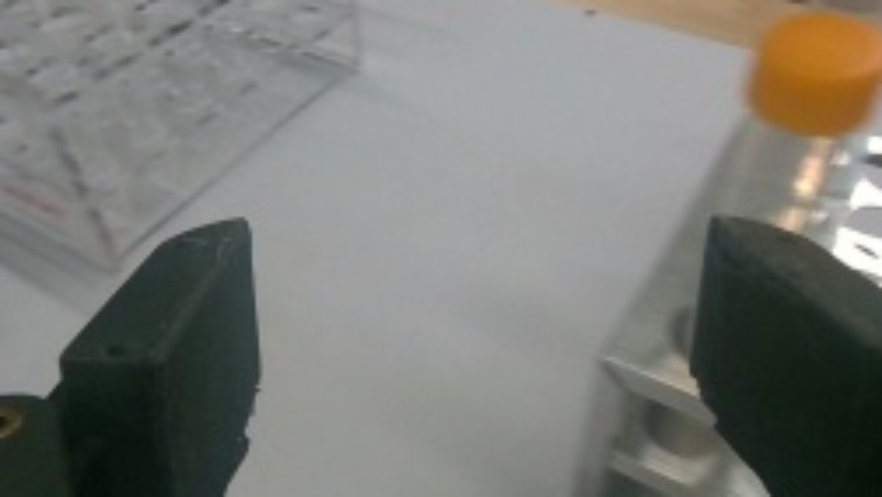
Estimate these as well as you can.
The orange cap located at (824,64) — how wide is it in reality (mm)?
19 millimetres.
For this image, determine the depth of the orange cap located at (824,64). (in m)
0.12 metres.
